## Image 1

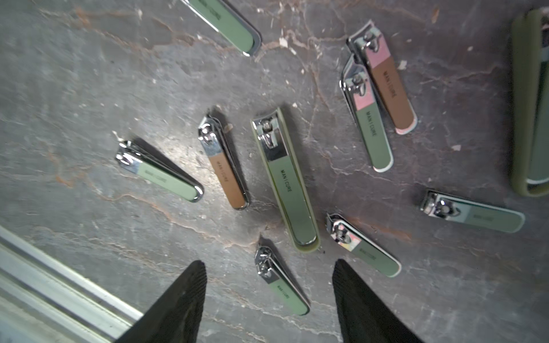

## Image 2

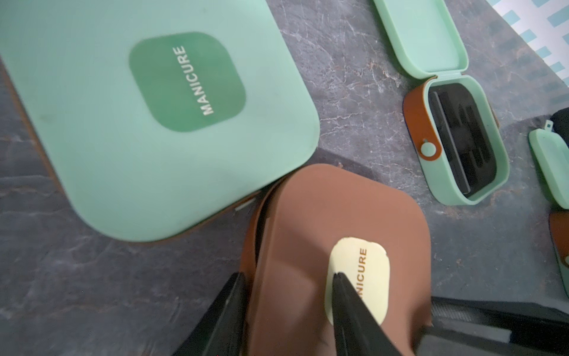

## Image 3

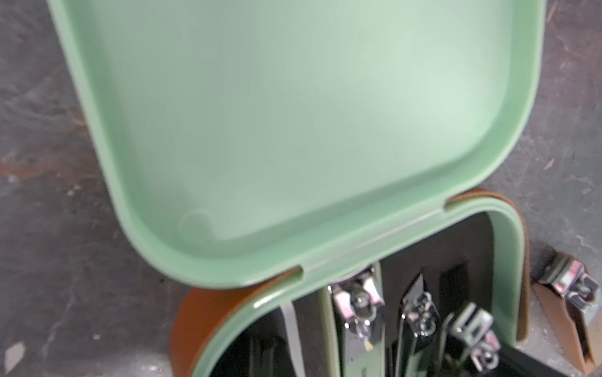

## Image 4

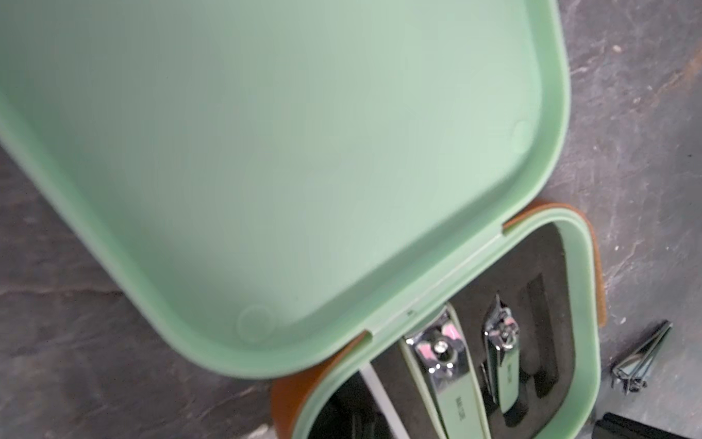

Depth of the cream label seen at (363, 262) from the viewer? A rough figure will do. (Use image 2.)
About 10 centimetres
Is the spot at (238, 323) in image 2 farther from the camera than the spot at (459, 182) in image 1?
No
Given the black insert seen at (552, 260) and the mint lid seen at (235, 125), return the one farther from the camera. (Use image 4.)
The black insert
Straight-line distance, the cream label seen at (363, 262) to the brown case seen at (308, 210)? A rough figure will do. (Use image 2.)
About 4 centimetres
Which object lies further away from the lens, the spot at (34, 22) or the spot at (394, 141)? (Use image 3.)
The spot at (394, 141)
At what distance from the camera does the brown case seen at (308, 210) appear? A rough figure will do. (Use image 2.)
About 10 centimetres
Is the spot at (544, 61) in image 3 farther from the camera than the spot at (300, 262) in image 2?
Yes
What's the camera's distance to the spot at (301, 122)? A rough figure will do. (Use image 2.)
About 10 centimetres
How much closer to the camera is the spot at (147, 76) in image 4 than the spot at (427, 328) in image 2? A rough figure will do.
5 centimetres
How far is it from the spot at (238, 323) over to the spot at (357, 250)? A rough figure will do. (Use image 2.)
About 6 centimetres
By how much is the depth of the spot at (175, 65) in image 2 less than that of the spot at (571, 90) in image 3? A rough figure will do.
6 centimetres
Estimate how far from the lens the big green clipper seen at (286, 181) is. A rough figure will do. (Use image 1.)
About 11 centimetres
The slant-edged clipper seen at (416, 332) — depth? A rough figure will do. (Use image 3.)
About 12 centimetres
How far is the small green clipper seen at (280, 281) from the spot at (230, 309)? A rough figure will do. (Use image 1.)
About 5 centimetres
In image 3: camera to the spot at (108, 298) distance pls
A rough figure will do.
About 8 centimetres
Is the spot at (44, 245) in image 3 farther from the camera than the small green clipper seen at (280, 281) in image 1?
No
